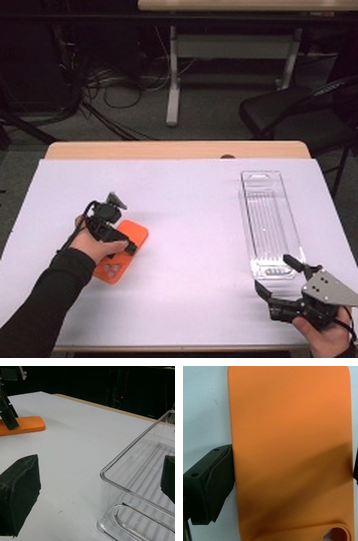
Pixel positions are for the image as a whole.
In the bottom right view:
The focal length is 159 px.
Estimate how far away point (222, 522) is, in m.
0.104
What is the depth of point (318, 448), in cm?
9.0
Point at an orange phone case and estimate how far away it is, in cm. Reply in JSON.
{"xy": [291, 453], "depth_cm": 8.7}
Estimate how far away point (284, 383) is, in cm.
8.5
